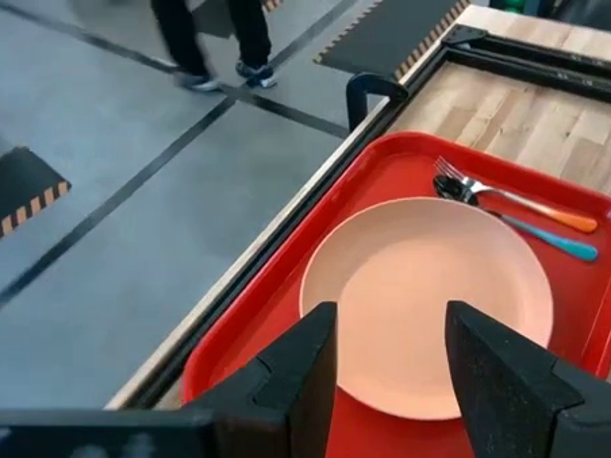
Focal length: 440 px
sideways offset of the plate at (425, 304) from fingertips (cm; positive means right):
6
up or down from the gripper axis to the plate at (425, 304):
down
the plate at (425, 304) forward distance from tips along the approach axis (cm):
33
